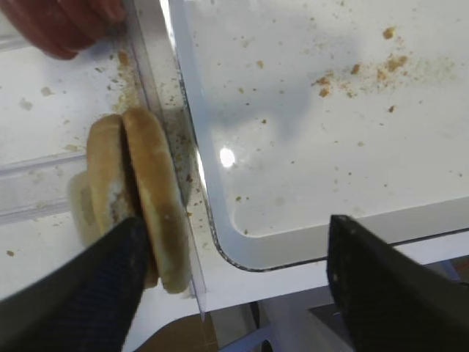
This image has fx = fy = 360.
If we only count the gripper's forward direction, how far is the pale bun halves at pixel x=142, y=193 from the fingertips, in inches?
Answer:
0.8 inches in the pointing direction.
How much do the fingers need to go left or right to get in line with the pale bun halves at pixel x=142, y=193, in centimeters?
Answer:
Roughly 3.6 centimeters to the left.
